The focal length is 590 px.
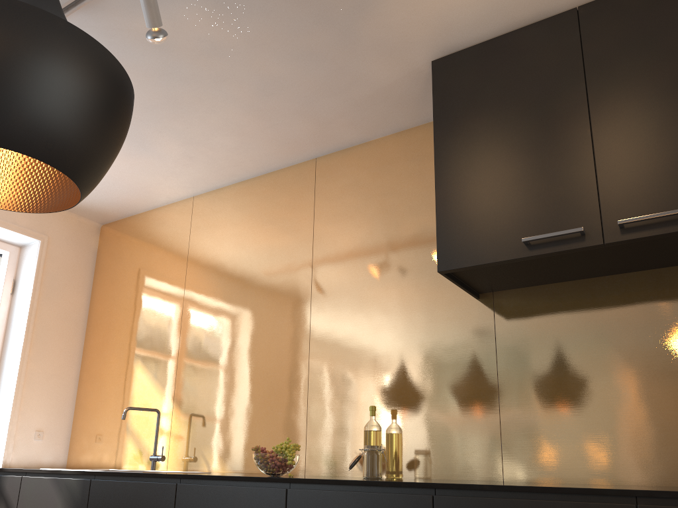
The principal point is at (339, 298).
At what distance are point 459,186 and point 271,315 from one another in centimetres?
150

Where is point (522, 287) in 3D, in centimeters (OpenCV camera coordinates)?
(86, -5, 273)

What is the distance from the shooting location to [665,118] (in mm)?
2117

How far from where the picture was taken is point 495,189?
95.0 inches

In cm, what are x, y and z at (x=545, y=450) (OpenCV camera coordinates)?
(88, 65, 251)

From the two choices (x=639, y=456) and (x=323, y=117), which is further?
(x=323, y=117)

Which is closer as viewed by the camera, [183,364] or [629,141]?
[629,141]

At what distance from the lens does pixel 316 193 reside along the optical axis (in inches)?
141

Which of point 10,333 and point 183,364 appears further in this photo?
point 10,333

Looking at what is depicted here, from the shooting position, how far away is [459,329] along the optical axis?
9.37ft

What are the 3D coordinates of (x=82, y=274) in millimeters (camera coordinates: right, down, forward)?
(-2002, -181, 4569)

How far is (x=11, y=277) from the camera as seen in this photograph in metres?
4.33

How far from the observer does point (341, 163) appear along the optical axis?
139 inches

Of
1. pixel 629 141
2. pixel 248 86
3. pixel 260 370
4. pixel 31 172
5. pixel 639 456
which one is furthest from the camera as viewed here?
pixel 260 370

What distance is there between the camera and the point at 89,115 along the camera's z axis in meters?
1.01

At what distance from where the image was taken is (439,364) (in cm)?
287

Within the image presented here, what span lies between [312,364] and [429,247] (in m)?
0.91

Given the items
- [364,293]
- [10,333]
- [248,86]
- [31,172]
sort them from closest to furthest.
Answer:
[31,172] < [248,86] < [364,293] < [10,333]

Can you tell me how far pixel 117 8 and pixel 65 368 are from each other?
9.10 feet

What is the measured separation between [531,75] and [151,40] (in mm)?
1546

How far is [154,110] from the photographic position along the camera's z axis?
320cm

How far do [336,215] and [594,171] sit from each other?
5.20 ft

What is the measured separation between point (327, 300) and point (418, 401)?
82 cm
